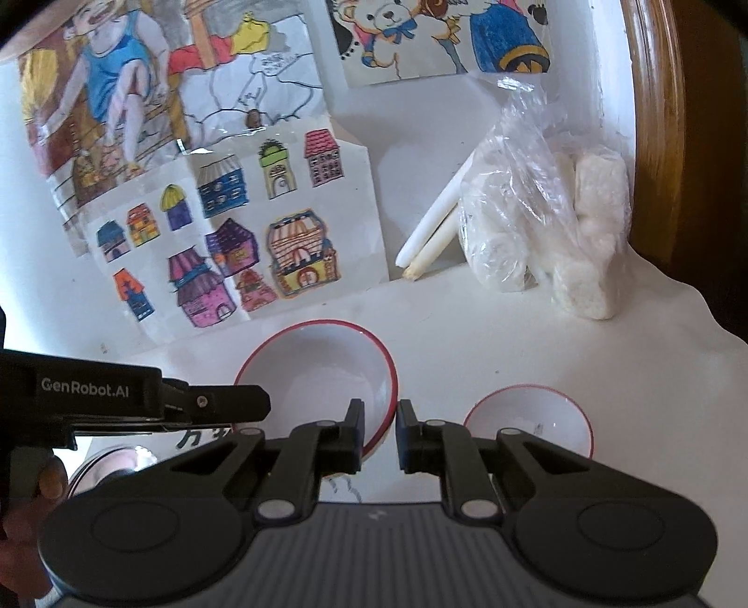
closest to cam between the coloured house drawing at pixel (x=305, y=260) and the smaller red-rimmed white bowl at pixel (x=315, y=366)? The smaller red-rimmed white bowl is closer.
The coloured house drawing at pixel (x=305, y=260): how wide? About 0.073 m across.
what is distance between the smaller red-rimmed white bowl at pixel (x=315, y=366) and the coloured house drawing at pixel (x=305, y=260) approx 0.245 m
